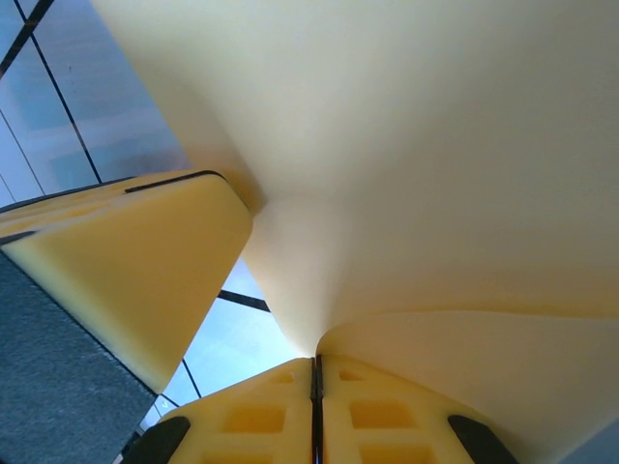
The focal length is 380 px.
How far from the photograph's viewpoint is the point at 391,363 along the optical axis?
3.04 inches

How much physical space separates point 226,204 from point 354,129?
0.033 m

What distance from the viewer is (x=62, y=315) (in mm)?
61

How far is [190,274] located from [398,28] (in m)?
0.056

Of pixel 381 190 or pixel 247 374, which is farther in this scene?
pixel 247 374

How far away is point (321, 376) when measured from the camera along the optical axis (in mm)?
78

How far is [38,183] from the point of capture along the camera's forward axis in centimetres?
22.4

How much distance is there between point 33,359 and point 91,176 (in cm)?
11.5

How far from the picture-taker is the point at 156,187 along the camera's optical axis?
0.273ft

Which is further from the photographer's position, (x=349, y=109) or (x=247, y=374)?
(x=247, y=374)

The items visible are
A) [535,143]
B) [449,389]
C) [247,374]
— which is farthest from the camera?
[247,374]

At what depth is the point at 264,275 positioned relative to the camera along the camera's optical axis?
0.102m

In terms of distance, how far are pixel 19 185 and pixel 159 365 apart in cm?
26.1

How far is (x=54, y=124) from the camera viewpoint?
0.161 m

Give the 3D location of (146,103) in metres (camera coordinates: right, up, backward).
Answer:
(-0.045, 0.037, -0.105)

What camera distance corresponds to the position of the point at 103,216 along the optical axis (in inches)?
2.55

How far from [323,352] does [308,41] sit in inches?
2.69

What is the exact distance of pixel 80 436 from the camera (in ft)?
0.229

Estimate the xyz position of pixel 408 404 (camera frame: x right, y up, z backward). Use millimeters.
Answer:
(17, -30, -67)

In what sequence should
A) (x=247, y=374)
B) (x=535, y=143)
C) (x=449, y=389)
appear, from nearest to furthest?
1. (x=535, y=143)
2. (x=449, y=389)
3. (x=247, y=374)

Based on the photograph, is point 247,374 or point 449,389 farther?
point 247,374

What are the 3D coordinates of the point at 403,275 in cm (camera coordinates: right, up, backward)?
(1.8, -0.7, -7.2)

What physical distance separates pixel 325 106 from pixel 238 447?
5.6 centimetres
